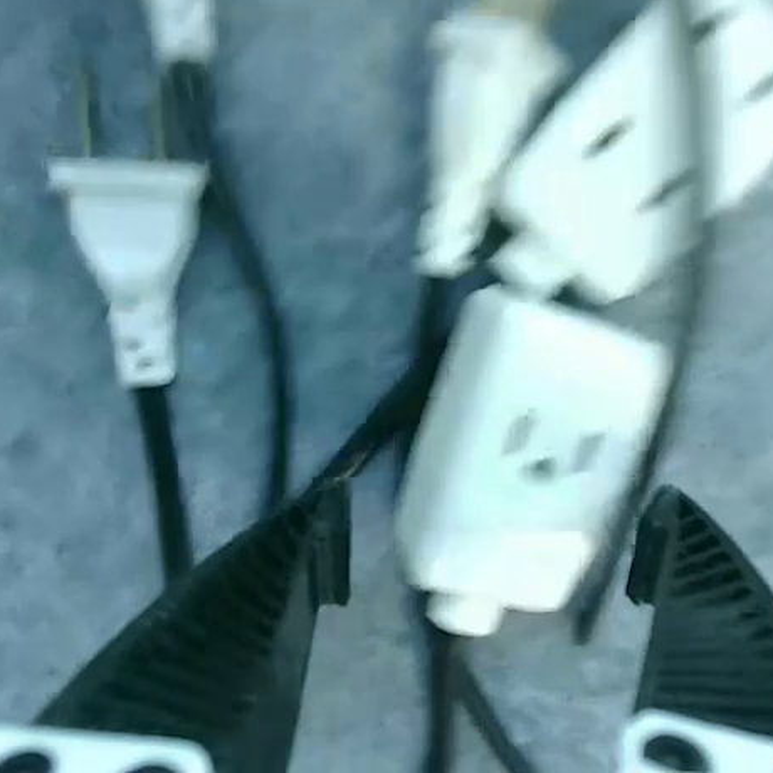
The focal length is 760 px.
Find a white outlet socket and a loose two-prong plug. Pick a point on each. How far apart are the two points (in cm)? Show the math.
White outlet socket: at (528, 446), depth: about 11.4 cm
Loose two-prong plug: at (125, 227), depth: about 12.4 cm
Gap across the image: about 7.3 cm
Depth gap = 12.4 - 11.4 = 1.0 cm
Total distance = sqrt(gap across the image^2 + depth gap^2) = sqrt(7.3^2 + 1.0^2) = 7.4 cm
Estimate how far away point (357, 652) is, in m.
0.14
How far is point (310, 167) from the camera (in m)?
0.13
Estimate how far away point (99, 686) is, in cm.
8.2
